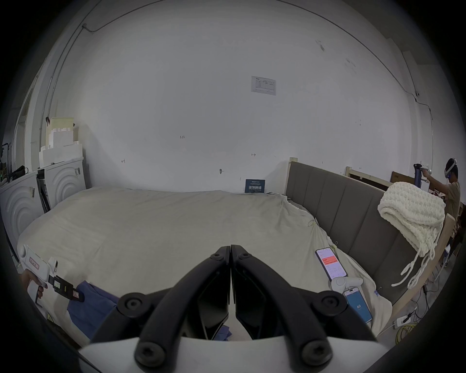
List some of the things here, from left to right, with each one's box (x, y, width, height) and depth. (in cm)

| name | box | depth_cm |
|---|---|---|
| dark blue sign | [245, 179, 20, 14] | 123.6 |
| white paper notice | [251, 76, 25, 19] | 98.8 |
| smartphone | [316, 247, 31, 34] | 36.4 |

